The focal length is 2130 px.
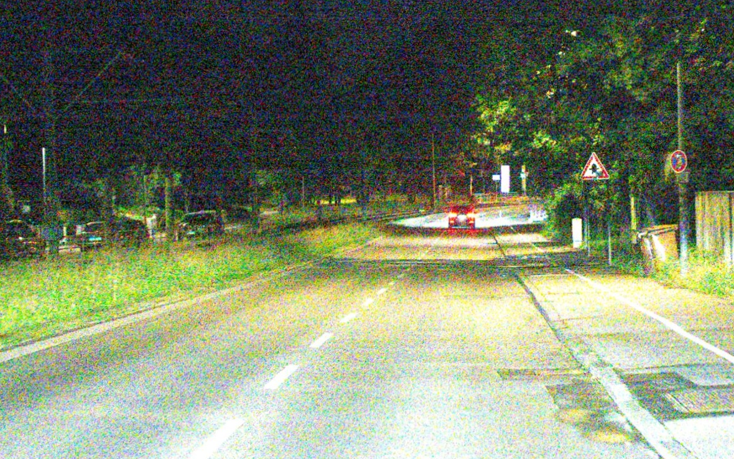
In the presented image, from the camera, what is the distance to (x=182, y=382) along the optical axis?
19318 mm

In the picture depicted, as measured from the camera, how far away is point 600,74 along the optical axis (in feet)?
179

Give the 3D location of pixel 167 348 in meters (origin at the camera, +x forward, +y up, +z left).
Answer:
(23.82, -1.32, 2.22)

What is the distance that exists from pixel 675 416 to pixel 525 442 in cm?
165

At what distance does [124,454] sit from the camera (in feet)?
44.6

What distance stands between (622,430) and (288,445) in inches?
102

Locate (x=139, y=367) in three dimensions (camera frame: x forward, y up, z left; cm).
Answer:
(2077, -134, 221)

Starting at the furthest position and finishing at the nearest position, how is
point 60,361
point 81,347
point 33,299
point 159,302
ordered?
point 159,302
point 33,299
point 81,347
point 60,361

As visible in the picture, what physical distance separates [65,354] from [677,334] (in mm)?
7224

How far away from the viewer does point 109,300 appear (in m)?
31.6

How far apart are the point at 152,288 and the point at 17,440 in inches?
830

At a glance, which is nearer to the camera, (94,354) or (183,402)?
(183,402)

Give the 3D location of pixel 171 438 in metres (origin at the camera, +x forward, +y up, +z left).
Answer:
(14.54, -1.41, 1.33)

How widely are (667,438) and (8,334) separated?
10765mm

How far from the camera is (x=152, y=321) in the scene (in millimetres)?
29523

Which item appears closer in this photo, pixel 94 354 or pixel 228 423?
pixel 228 423

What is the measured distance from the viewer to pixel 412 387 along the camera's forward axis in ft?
61.7

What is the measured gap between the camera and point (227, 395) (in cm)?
1787

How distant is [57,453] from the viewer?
13650mm

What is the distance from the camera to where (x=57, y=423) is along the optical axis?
15.5m

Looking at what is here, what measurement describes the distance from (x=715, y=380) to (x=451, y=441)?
13.7 feet

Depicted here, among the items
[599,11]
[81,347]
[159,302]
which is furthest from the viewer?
[599,11]

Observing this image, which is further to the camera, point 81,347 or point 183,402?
point 81,347
